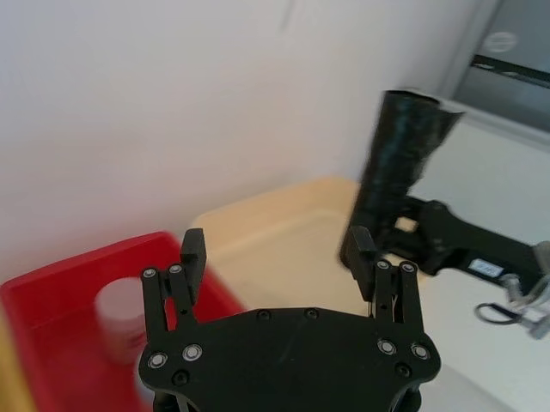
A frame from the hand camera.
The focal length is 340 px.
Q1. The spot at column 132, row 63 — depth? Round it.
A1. Its depth is about 0.35 metres.

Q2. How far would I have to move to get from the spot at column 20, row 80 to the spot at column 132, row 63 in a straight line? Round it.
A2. It's about 0.10 metres.

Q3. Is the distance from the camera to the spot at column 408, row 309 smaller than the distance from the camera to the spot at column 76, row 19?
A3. yes

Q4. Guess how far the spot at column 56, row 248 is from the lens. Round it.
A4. About 0.39 metres from the camera.

